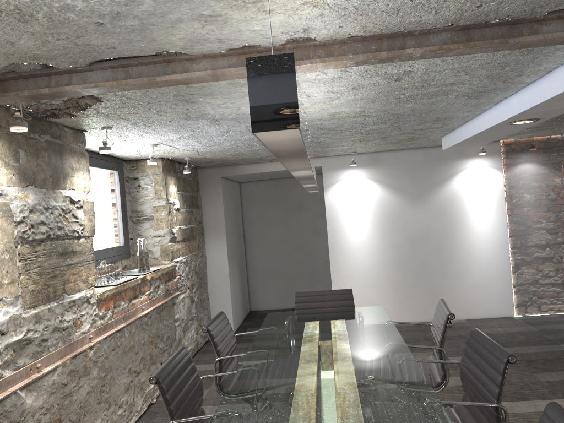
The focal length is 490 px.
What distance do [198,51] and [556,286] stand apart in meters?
4.38

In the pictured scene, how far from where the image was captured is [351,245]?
6.10 m

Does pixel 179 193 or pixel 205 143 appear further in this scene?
pixel 179 193

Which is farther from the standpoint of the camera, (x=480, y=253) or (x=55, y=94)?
(x=480, y=253)

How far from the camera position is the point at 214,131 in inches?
146

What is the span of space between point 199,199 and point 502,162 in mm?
3740

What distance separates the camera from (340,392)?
2101 millimetres

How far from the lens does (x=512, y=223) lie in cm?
577

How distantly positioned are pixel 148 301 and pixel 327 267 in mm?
3856

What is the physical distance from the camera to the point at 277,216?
7.55 m

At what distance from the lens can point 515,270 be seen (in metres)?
5.78

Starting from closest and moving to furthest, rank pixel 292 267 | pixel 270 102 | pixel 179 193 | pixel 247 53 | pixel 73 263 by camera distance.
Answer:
pixel 270 102 < pixel 247 53 < pixel 73 263 < pixel 179 193 < pixel 292 267

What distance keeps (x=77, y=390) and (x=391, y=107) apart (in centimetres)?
266

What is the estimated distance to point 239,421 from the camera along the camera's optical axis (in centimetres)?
189

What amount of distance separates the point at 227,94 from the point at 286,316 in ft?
6.04

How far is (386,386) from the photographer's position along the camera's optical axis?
2.13 meters

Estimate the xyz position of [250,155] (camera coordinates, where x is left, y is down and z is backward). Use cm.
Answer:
(34, -62, -538)

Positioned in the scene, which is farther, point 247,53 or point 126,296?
point 126,296

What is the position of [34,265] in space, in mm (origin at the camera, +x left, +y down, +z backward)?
(1317, 286, -2597)

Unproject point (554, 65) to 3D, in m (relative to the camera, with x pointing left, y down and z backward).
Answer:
(-1.42, -0.76, -2.55)

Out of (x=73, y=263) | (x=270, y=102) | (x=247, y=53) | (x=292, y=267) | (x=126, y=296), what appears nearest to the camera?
(x=270, y=102)

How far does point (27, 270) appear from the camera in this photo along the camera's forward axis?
2.53 m

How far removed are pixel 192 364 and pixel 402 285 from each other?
13.1ft
